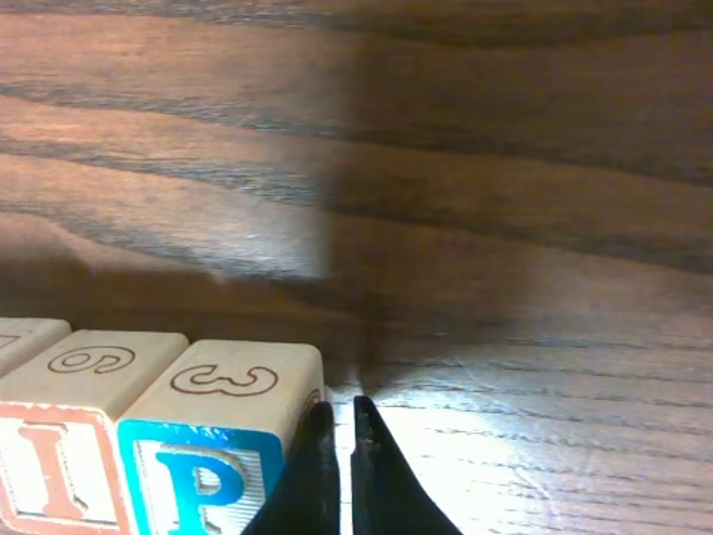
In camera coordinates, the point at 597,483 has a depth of 103 millimetres.
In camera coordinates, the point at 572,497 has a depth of 105 millimetres.
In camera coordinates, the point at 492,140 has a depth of 86 millimetres.
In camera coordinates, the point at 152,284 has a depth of 104 millimetres.
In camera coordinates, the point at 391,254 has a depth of 95 millimetres.
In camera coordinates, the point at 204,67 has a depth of 89 millimetres.
